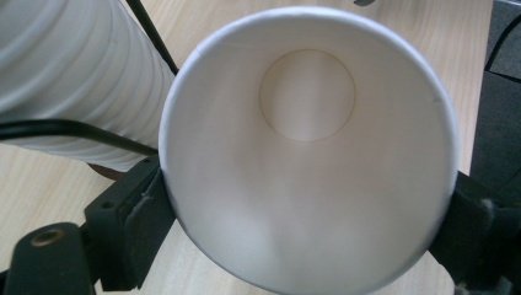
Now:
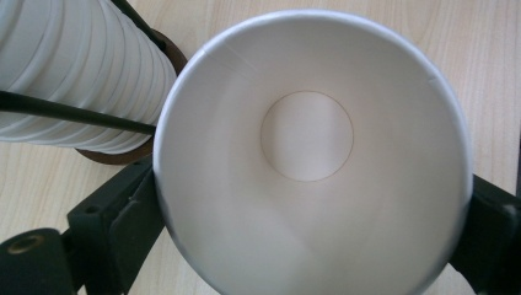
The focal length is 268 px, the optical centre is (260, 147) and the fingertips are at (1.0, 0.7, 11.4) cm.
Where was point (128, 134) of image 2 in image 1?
[134, 155]
